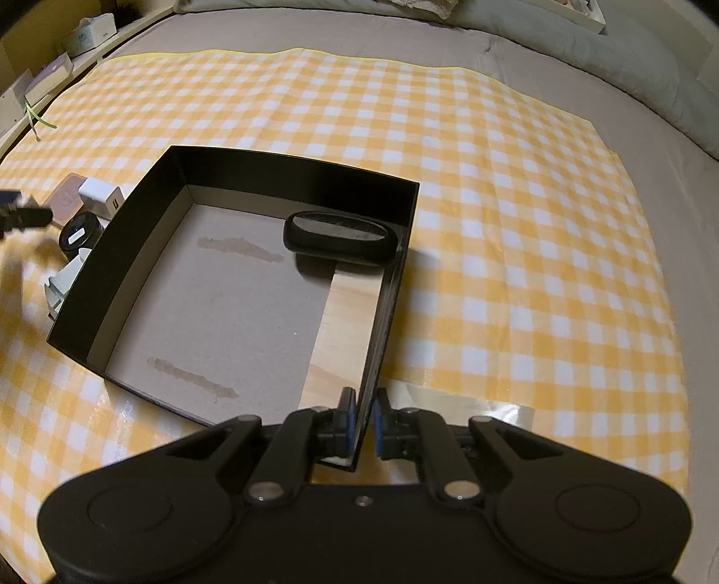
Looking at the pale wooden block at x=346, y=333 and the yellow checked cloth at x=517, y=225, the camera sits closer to the pale wooden block.
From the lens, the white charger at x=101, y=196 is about 232 millimetres away.
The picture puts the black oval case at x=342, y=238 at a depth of 217 millimetres.
